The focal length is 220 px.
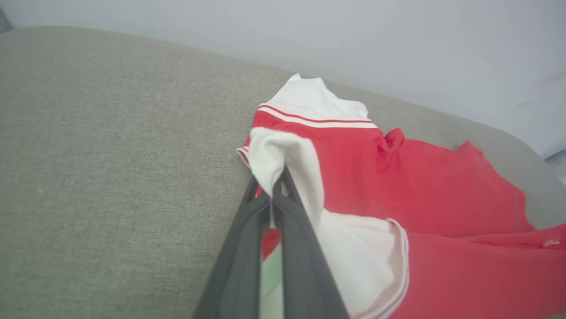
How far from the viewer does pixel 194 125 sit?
0.776ft

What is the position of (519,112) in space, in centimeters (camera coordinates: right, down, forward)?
(78.8, -12.9, 67.7)

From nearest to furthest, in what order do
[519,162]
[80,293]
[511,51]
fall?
[80,293] < [519,162] < [511,51]

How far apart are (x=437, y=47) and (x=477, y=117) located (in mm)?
353

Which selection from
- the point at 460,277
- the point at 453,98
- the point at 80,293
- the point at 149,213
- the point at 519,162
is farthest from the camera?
the point at 453,98

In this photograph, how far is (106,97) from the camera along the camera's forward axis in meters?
0.230

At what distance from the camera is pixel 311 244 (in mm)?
64

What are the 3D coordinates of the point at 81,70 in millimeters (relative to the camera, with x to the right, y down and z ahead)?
(-237, -96, 247)

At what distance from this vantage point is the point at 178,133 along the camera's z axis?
0.733 feet

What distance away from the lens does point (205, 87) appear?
282 mm

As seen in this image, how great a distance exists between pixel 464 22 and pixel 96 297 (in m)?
0.733

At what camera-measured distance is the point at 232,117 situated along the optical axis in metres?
0.259

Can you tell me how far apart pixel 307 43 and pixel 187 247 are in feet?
1.590

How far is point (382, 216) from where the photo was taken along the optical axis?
0.730 ft

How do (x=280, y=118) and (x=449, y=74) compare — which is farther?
(x=449, y=74)

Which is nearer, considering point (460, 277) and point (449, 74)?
point (460, 277)

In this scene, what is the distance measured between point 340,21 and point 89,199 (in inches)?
20.37

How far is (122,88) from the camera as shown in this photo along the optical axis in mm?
244

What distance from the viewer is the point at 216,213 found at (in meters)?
0.185

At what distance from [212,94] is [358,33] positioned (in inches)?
15.18

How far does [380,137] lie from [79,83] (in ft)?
1.181

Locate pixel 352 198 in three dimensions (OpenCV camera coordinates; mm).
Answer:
(74, 49, 227)

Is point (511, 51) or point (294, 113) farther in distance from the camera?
point (511, 51)
